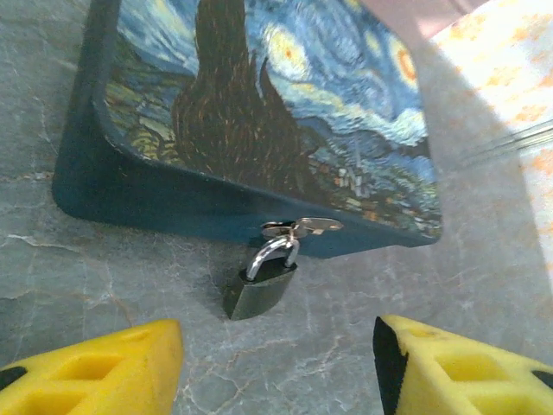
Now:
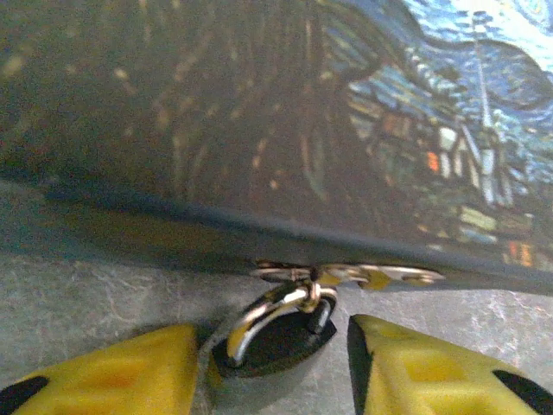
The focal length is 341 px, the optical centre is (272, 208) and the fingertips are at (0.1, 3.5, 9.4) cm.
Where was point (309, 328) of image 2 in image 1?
[284, 264]
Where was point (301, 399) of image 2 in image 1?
[275, 317]
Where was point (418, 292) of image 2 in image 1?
[341, 257]
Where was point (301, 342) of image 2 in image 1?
[280, 270]
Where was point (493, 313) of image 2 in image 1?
[389, 275]
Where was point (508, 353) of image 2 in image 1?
[396, 300]
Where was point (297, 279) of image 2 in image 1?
[283, 232]
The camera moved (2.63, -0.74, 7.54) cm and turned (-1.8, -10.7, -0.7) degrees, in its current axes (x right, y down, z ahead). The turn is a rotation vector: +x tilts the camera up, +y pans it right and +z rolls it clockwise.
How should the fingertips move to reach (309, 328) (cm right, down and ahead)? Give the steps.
Match in image 1: (284, 264)
Lens distortion: small
With the camera's turn undone = (284, 264) rotated by (1.8, 10.7, 0.7) degrees = (348, 255)
Parallax in y = 255 - 328 = -73 px
Pixels from centre = 255 - 208 = 47 px
Depth = (focal length × move down - pixels from centre × move ahead) / parallax = (341 × (-0.74) - 47 × 7.54) / (-73) = (-252.34 - 354.38) / (-73) = -606.72 / (-73) = 8.3 cm
Right of the camera = (x - centre x) × depth / focal length = (309 - 272) × 8.3 / 341 = 0.9 cm
Down from the camera = (y - centre y) × depth / focal length = (328 - 208) × 8.3 / 341 = 2.9 cm
From the fingertips = (right, down, depth) - fingertips = (0.9, 2.9, 8.3) - (0.1, 3.5, 9.4) = (0.8, -0.6, -1.1) cm
Between the fingers? yes
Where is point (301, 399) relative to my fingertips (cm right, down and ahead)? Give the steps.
Match in image 1: (275, 317)
Lens distortion: small
With the camera's turn undone = (275, 317) rotated by (1.8, 10.7, 0.7) degrees = (338, 308)
Parallax in y = 308 - 399 = -91 px
Pixels from centre = 308 - 208 = 100 px
Depth = (focal length × move down - pixels from centre × move ahead) / parallax = (341 × (-0.74) - 100 × 7.54) / (-91) = (-252.34 - 754) / (-91) = -1006.34 / (-91) = 11.1 cm
Right of the camera = (x - centre x) × depth / focal length = (301 - 272) × 11.1 / 341 = 0.9 cm
Down from the camera = (y - centre y) × depth / focal length = (399 - 208) × 11.1 / 341 = 6.2 cm
From the fingertips = (right, down, depth) - fingertips = (0.9, 6.2, 11.1) - (0.1, 3.5, 9.4) = (0.8, 2.7, 1.7) cm
Between the fingers? no
